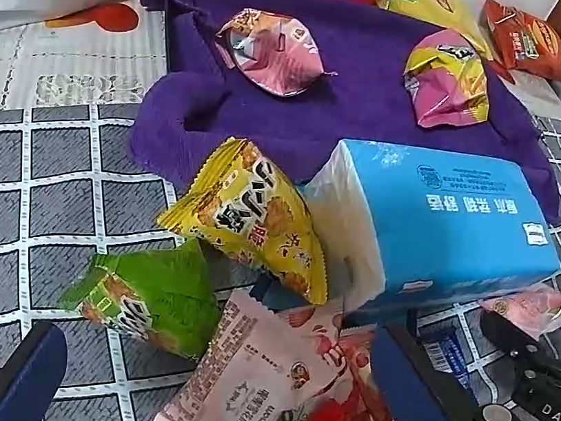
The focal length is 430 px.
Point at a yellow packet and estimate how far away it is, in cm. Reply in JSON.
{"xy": [247, 216], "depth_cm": 19.4}
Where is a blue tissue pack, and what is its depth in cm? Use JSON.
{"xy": [433, 229], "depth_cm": 19.5}
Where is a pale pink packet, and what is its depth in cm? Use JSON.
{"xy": [227, 395], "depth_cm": 15.8}
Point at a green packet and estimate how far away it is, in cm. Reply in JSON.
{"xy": [151, 298], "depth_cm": 15.5}
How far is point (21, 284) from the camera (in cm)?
19.5
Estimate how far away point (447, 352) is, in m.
0.211
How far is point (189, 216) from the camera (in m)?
0.211
